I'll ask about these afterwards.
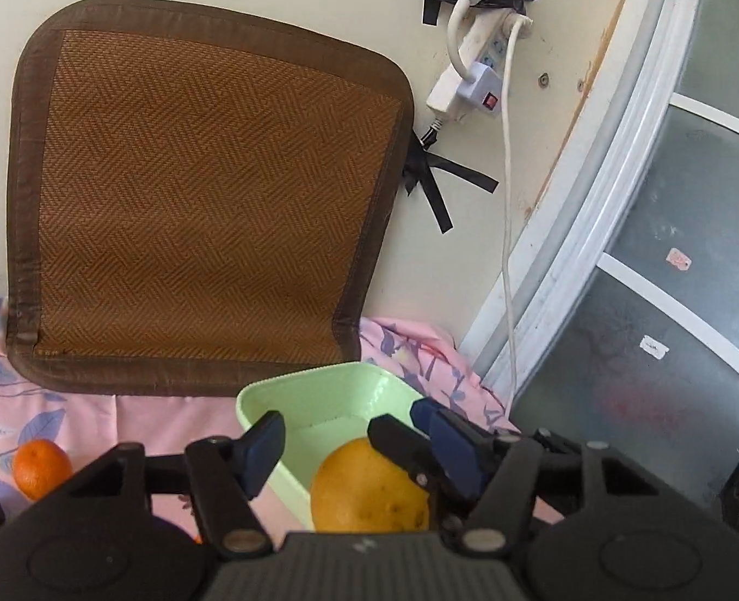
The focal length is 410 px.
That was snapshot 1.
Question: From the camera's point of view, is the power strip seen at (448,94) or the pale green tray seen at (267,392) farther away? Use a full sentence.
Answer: As for the pale green tray seen at (267,392) and the power strip seen at (448,94), the farther away is the power strip.

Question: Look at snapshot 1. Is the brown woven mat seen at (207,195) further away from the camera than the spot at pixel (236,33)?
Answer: yep

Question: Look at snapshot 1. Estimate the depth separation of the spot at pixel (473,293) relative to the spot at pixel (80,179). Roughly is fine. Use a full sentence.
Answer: Behind the spot at pixel (80,179), at a greater camera distance, sits the spot at pixel (473,293), by 358 millimeters.

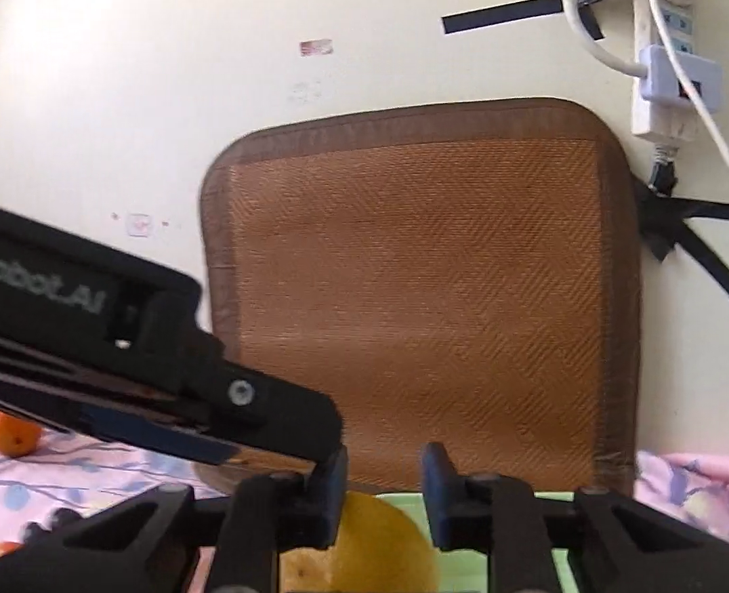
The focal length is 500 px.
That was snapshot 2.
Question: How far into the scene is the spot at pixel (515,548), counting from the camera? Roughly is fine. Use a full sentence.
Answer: The range from the camera to the spot at pixel (515,548) is 67 millimeters.

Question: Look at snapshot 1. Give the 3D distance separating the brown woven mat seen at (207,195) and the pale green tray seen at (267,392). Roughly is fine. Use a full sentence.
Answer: A straight line from the brown woven mat seen at (207,195) to the pale green tray seen at (267,392) would be 183 millimeters long.

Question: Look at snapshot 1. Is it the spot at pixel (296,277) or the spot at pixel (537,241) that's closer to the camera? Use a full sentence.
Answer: Of the spot at pixel (296,277) and the spot at pixel (537,241), the lower depth value goes to the spot at pixel (296,277).

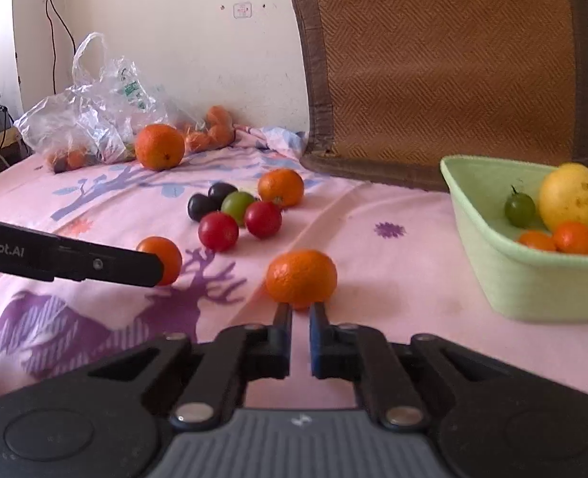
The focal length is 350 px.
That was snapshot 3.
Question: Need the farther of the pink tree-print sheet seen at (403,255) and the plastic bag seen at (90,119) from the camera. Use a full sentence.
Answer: Out of the pink tree-print sheet seen at (403,255) and the plastic bag seen at (90,119), the one further from the camera is the plastic bag.

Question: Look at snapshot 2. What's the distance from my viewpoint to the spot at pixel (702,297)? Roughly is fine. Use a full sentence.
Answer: Measured from the camera, the spot at pixel (702,297) is 362 millimeters away.

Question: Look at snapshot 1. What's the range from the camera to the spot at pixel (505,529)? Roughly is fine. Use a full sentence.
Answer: The image puts the spot at pixel (505,529) at a depth of 60 millimeters.

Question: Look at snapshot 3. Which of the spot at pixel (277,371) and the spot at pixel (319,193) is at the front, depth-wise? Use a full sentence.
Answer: In the comparison between the spot at pixel (277,371) and the spot at pixel (319,193), the closer to the camera is the spot at pixel (277,371).

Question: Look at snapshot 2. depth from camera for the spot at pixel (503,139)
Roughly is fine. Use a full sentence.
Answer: Seen from the camera, the spot at pixel (503,139) lies at a depth of 383 millimeters.

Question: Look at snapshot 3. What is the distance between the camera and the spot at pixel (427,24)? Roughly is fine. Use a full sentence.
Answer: The spot at pixel (427,24) sits 348 millimeters from the camera.

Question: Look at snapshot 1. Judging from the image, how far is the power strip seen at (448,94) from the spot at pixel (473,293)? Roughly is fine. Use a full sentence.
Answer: The spot at pixel (473,293) lies at a distance from the power strip seen at (448,94) of about 332 millimeters.

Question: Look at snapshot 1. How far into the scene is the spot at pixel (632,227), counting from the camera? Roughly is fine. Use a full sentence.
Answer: The image puts the spot at pixel (632,227) at a depth of 479 millimeters.

